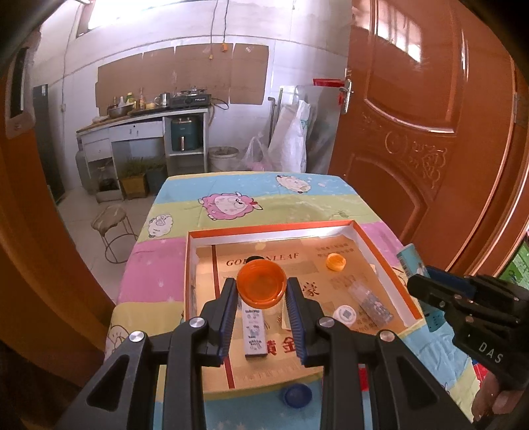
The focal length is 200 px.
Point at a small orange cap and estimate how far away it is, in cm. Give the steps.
Position in the image: (261, 279)
Edges: (261, 259), (261, 308)
Apparent size = 308 - 259 = 49 px
Physical size ≈ 3.1 cm
Distance = focal length · physical size / apparent size = 200 · 3.1 / 49 = 12.7 cm
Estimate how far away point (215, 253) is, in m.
0.311
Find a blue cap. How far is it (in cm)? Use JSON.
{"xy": [296, 396], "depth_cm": 15.5}
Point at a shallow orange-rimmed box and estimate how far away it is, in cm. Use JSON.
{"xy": [215, 256], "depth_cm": 30.7}
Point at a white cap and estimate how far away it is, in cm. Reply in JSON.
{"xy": [344, 314], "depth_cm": 22.9}
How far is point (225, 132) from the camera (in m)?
1.802
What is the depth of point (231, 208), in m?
0.420
